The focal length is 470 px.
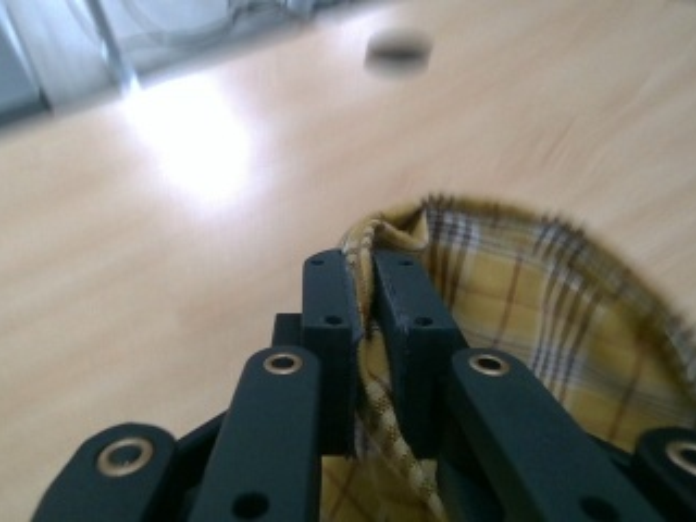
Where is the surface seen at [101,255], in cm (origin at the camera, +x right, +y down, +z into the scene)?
(-14.0, -0.3, 25.9)

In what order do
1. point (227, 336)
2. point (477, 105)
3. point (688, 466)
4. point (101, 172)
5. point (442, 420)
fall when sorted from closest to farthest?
point (688, 466), point (442, 420), point (227, 336), point (101, 172), point (477, 105)

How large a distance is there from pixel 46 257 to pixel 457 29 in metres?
0.386

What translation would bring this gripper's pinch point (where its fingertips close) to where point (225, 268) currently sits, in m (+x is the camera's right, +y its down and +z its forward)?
(-0.068, -0.003, 0.136)

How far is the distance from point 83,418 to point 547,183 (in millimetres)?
274

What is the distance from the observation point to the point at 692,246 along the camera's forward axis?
253 millimetres

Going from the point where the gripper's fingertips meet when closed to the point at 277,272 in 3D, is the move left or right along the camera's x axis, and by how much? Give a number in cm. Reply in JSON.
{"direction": "left", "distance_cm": 4.0}

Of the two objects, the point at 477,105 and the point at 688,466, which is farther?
the point at 477,105

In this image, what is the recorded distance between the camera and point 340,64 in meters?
0.400

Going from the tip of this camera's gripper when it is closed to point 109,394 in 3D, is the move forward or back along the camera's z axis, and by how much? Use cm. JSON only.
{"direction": "forward", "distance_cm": 8.9}

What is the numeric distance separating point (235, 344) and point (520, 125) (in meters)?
0.243

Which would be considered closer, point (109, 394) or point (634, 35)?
point (109, 394)

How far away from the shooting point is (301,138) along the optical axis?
0.329 m

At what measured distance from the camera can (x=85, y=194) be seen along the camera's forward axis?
0.295 m

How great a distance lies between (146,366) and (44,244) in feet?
0.386

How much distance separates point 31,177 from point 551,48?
0.416 m

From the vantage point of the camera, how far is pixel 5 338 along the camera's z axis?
0.733 ft

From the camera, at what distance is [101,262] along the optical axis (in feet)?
0.837

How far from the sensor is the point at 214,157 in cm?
31.7

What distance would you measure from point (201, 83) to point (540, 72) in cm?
27.3

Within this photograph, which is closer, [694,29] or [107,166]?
[107,166]

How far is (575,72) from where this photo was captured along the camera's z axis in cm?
37.5

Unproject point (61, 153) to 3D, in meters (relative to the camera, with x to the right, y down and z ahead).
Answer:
(-0.209, -0.079, 0.329)

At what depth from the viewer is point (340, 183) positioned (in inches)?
11.55

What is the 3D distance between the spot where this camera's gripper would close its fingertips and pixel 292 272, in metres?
0.138

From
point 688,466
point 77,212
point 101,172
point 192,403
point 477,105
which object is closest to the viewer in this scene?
point 688,466

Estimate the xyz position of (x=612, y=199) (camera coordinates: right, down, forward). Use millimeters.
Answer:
(150, -35, 278)
